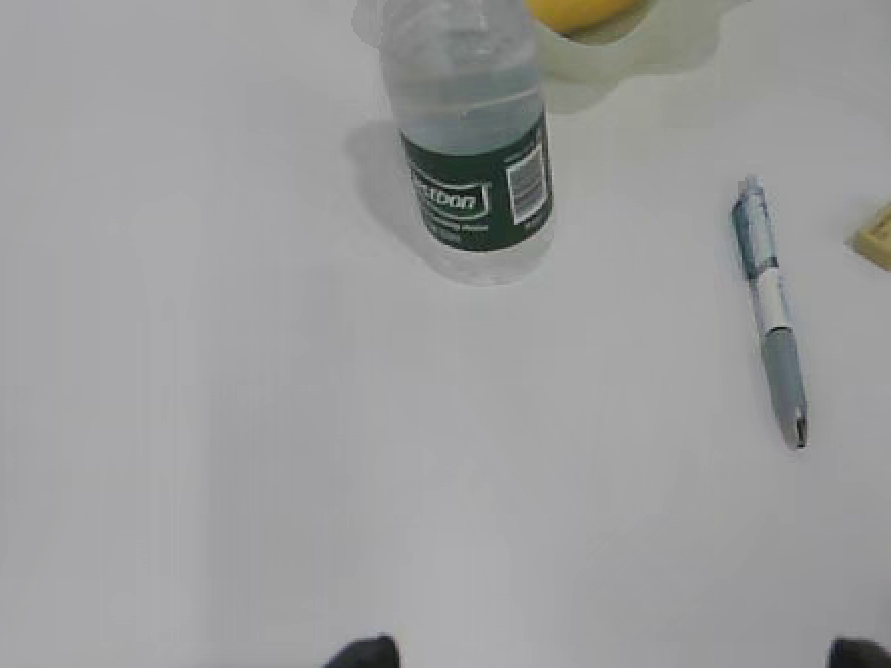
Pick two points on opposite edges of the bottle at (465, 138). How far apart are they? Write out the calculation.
True size ≈ 5.4 cm
Endpoints: (405, 146), (545, 129)
Apparent size = sqrt((545 - 405)^2 + (146 - 129)^2) = 141 px
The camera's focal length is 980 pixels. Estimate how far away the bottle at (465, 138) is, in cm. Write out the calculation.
Distance from the camera = focal length * true size / apparent size = 980 * 5.4 / 141 = 37.5 cm
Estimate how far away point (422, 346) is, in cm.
41.6
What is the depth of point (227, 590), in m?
0.360
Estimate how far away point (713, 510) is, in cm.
37.1
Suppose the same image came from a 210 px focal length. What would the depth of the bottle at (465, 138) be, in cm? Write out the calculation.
Distance from the camera = focal length * true size / apparent size = 210 * 5.4 / 141 = 8.0 cm
